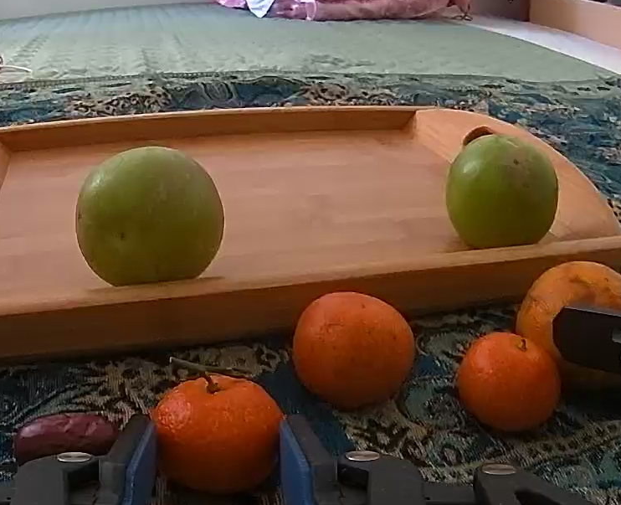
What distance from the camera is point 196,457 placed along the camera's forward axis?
13.9 centimetres

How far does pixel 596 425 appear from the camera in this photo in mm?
199

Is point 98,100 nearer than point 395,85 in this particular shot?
Yes

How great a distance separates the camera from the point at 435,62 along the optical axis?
35.57 inches

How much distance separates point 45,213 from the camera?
310 millimetres

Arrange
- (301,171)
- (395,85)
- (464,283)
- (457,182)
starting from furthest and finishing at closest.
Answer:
(395,85) → (301,171) → (457,182) → (464,283)

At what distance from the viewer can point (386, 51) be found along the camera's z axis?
0.971 meters

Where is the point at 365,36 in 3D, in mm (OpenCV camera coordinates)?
(110, -404, 1127)

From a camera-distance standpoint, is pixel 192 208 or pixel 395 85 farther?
pixel 395 85

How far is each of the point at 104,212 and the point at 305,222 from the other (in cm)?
12.8

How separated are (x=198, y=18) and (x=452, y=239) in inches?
46.89

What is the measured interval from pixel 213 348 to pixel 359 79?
1.755 ft

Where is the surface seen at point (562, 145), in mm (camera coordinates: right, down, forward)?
(225, -95, 518)

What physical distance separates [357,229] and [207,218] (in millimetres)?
105

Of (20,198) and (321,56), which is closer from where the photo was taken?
(20,198)

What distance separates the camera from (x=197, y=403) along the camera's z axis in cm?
14.4

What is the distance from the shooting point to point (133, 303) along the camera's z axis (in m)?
0.211

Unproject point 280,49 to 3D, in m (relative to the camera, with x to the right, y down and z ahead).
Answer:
(-0.040, -0.312, 0.930)

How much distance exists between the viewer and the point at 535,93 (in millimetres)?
710

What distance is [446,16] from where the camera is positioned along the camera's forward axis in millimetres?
1517

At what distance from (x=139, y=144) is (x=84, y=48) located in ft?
1.997

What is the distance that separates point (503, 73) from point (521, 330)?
0.747 m

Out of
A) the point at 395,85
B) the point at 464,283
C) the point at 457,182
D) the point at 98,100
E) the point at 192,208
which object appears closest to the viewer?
the point at 192,208
